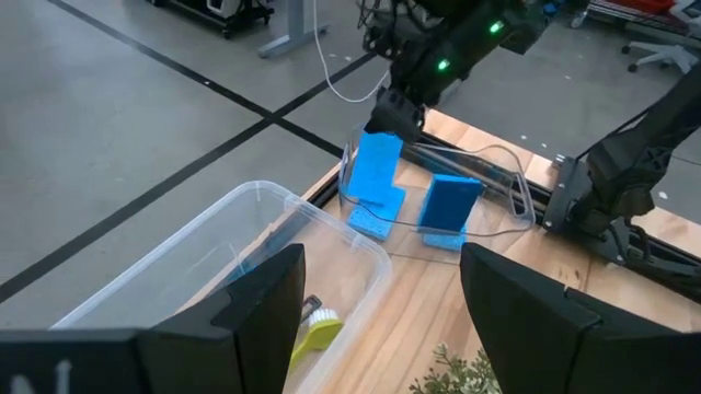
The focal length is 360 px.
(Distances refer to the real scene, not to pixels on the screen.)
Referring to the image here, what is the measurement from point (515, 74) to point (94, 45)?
304.5 centimetres

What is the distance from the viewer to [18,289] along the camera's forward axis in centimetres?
124.6

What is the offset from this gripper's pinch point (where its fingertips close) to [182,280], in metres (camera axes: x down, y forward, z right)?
(0.061, 0.239, -0.179)

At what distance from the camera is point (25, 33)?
240.2 cm

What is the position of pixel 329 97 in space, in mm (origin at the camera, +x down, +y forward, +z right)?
(-656, 2269, -155)

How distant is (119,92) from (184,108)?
423 millimetres

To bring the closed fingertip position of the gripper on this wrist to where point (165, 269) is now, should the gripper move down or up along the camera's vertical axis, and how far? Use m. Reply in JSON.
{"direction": "down", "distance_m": 0.045}

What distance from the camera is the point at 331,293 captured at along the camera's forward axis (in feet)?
1.52

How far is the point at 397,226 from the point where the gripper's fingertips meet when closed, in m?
0.37

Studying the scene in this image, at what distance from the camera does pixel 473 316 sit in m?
0.10

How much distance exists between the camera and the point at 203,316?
6.2 cm

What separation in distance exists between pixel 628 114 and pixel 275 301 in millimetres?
3208

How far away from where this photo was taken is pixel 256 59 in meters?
2.50

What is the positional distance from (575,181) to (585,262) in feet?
0.51

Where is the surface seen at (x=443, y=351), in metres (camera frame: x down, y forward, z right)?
(0.179, 0.416, 0.106)

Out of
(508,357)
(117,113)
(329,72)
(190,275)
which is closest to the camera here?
(508,357)

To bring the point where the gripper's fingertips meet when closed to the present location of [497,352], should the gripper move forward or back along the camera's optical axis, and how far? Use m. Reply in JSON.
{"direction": "back", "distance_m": 0.024}

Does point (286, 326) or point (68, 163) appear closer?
point (286, 326)

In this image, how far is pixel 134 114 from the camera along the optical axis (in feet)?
6.42

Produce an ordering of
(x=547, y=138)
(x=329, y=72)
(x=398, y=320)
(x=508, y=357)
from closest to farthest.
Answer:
1. (x=508, y=357)
2. (x=398, y=320)
3. (x=547, y=138)
4. (x=329, y=72)

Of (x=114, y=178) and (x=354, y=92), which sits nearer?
(x=114, y=178)

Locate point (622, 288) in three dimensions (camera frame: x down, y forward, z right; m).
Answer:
(0.129, 0.515, 0.395)

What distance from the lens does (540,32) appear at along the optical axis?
34.0cm

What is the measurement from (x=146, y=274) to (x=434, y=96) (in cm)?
33.2

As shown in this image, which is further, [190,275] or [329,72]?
[329,72]

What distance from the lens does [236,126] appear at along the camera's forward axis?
6.483 ft

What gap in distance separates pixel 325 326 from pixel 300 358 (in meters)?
0.05
